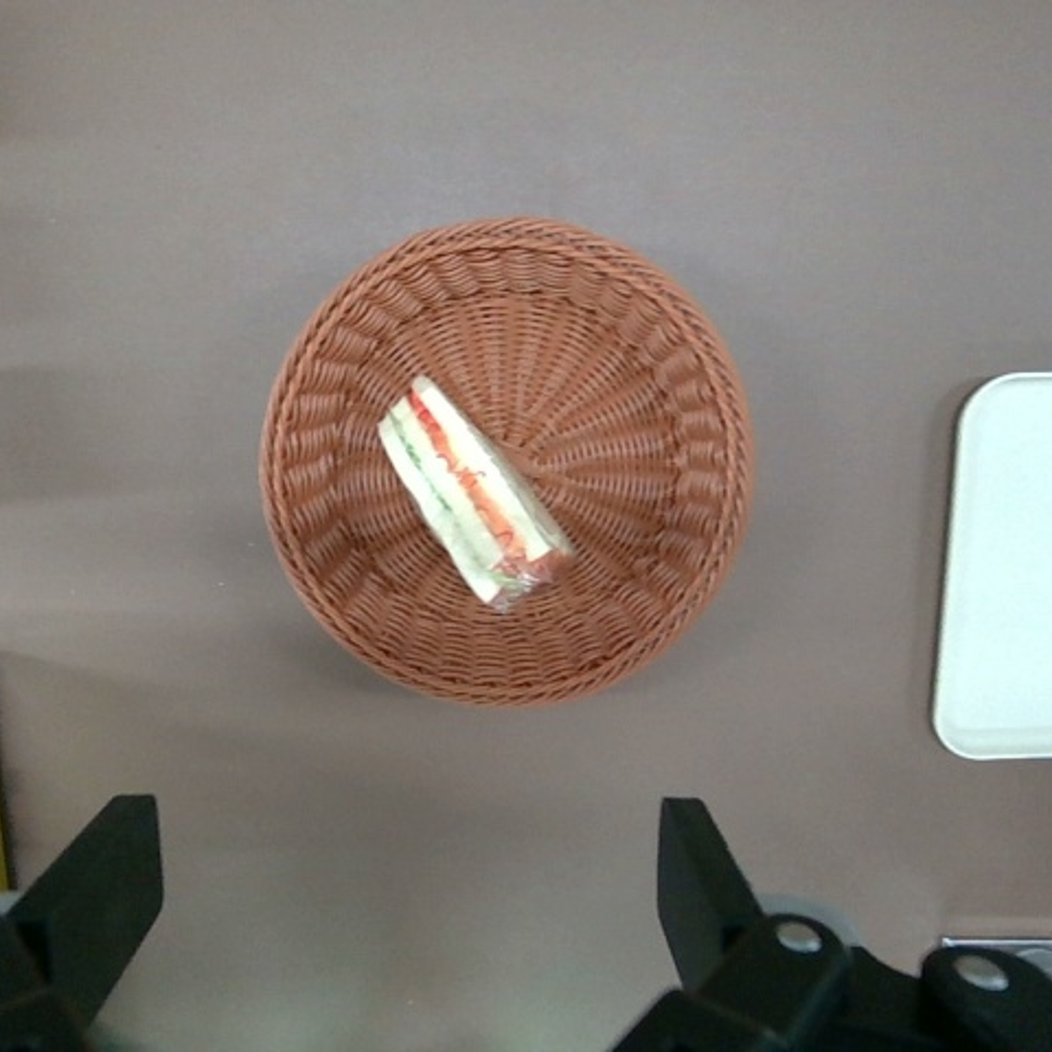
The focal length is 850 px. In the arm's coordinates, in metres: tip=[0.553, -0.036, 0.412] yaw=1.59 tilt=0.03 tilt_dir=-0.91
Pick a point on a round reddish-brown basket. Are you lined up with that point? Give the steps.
Round reddish-brown basket: at (573, 351)
Where the gripper would land: (467, 531)
Gap right in the image ≈ 0.064 m
Gap up in the image ≈ 0.098 m
Image right, in the arm's axes = (cos(yaw), sin(yaw)) = (cos(1.59), sin(1.59)) = (-0.019, 1.000)
Image up, in the arm's axes = (-sin(yaw), cos(yaw)) = (-1.000, -0.019)
Move = gap right × image right + gap up × image up = 0.064 × (-0.019, 1.000) + 0.098 × (-1.000, -0.019) = (-0.099, 0.062) m
Goal = tip + move = (0.553, -0.036) + (-0.099, 0.062) = (0.454, 0.026) m
Distance to move = √((-0.099)² + 0.062²) = 0.117 m
Lined up (within 0.02 m)? 0.117 ≥ 0.02, so no
